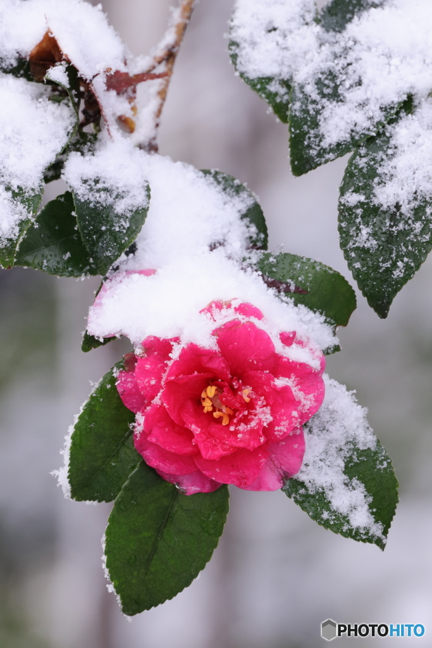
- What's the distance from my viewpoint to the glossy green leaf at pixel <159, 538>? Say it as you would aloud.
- twenty-five centimetres
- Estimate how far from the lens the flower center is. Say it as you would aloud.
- twenty-four centimetres
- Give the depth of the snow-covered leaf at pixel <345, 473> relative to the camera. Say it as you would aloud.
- twenty-six centimetres
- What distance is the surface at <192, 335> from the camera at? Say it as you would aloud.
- twenty-four centimetres
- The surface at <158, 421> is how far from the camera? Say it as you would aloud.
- twenty-four centimetres
